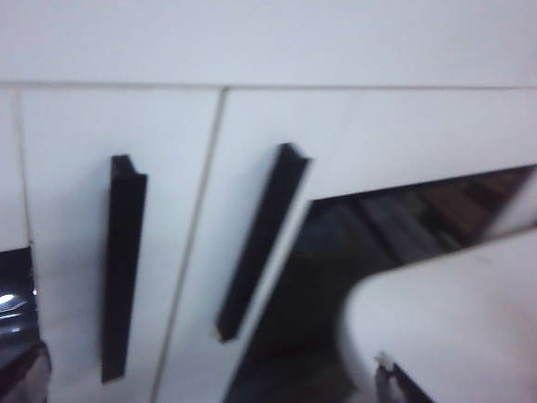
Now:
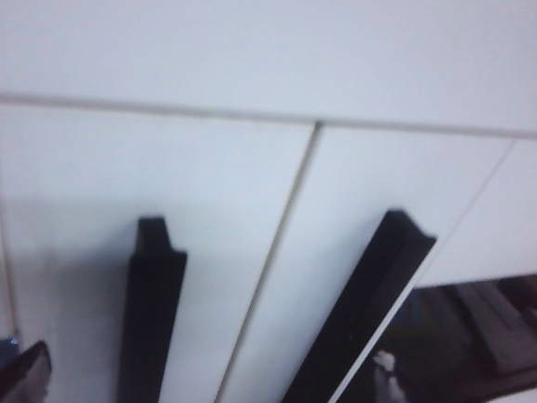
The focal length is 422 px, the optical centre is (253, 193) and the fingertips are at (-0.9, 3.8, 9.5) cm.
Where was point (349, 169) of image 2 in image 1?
[250, 117]
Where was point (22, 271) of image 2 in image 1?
[35, 198]
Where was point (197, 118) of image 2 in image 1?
[144, 89]
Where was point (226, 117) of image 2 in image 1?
[163, 87]
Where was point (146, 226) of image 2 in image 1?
[117, 160]
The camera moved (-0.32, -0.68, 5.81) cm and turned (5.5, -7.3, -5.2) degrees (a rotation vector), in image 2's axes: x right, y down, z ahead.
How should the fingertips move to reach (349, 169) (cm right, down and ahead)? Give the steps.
Same point in image 1: (250, 117)
Lens distortion: small
Corrected for the turn = (250, 117) rotated by (-5.5, 7.3, 5.2) degrees = (309, 160)
Disparity in x = 309 - 349 = -40 px
Pixels from centre = 309 - 253 = 56 px
Depth = (focal length * move right - pixels from centre * move ahead) / disparity = (422 * (-0.32) - 56 * 5.81) / (-40) = (-135.04 - 325.36) / (-40) = -460.4 / (-40) = 11.5 cm
Right of the camera = (x - centre x) * depth / focal length = (349 - 253) * 11.5 / 422 = 2.6 cm
Down from the camera = (y - centre y) * depth / focal length = (169 - 193) * 11.5 / 422 = -0.7 cm
From the fingertips = (right, down, depth) - fingertips = (2.6, -0.7, 11.5) - (-0.9, 3.8, 9.5) = (3.5, -4.5, 2.0) cm
Would the fingertips close on that exact spot? no
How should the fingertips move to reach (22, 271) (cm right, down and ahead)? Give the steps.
Same point in image 1: (35, 198)
Lens distortion: small
Corrected for the turn = (35, 198) rotated by (-5.5, 7.3, 5.2) degrees = (97, 221)
Disparity in x = 97 - 22 = 75 px
Pixels from centre = 97 - 253 = -156 px
Depth = (focal length * move right - pixels from centre * move ahead) / disparity = (422 * (-0.32) - (-156) * 5.81) / 75 = (-135.04 - (-906.36)) / 75 = 771.32 / 75 = 10.3 cm
Right of the camera = (x - centre x) * depth / focal length = (22 - 253) * 10.3 / 422 = -5.6 cm
Down from the camera = (y - centre y) * depth / focal length = (271 - 193) * 10.3 / 422 = 1.9 cm
From the fingertips = (right, down, depth) - fingertips = (-5.6, 1.9, 10.3) - (-0.9, 3.8, 9.5) = (-4.7, -1.9, 0.8) cm
Would the fingertips close on that exact spot? no
